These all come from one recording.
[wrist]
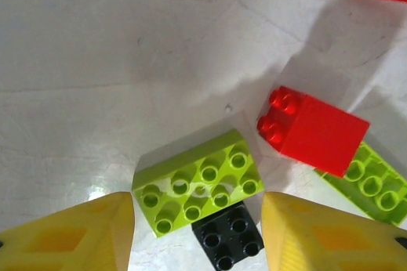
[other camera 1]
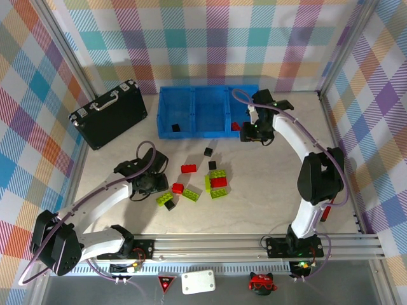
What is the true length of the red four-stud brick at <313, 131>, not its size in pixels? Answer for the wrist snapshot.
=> Roughly 49 mm.
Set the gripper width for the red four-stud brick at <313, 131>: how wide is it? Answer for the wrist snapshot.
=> I'd say 31 mm.
